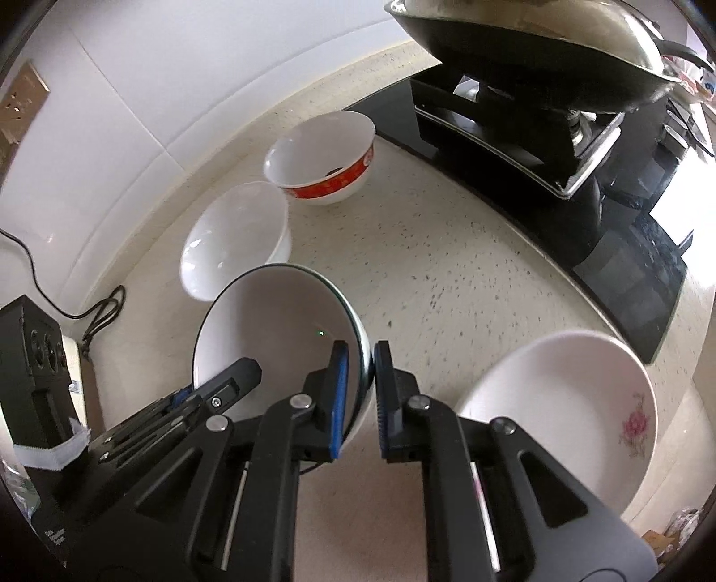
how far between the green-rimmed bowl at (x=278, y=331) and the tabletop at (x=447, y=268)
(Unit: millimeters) The actual distance between the green-rimmed bowl at (x=278, y=331) and the tabletop at (x=447, y=268) is close to 125 mm.
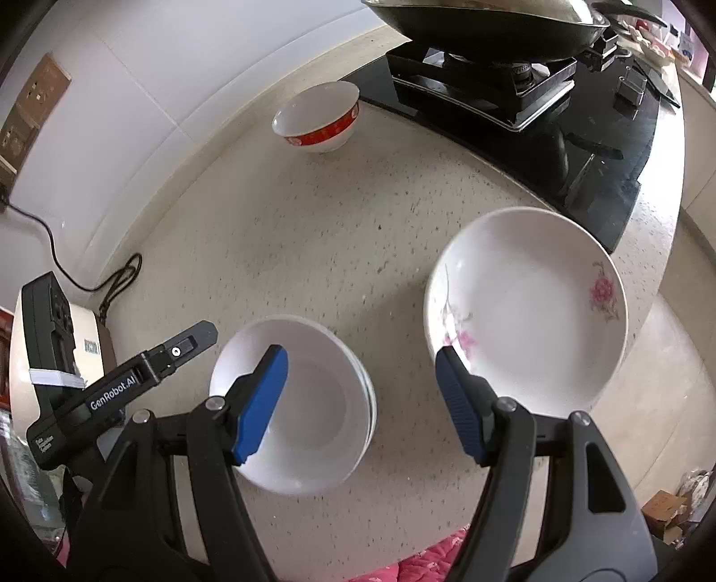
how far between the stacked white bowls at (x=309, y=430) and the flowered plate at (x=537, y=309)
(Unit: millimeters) The actual distance between the stacked white bowls at (x=309, y=430) and the flowered plate at (x=537, y=309) is close to 201 mm.
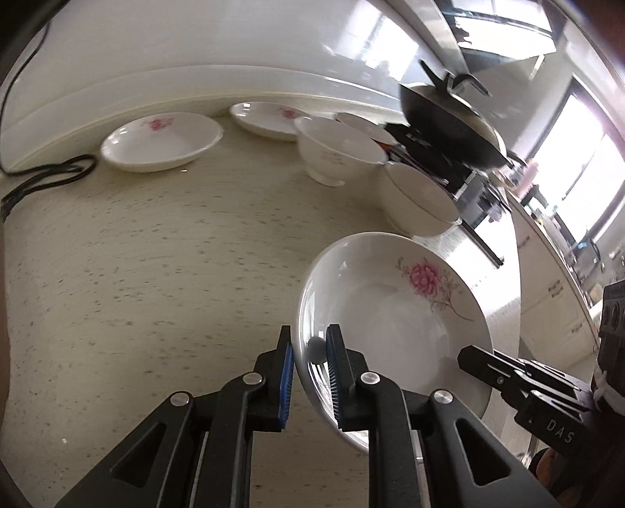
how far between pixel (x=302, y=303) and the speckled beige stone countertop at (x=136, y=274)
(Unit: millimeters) The actual distance between pixel (x=302, y=303) and the speckled beige stone countertop at (x=136, y=274) is close to 123 mm.
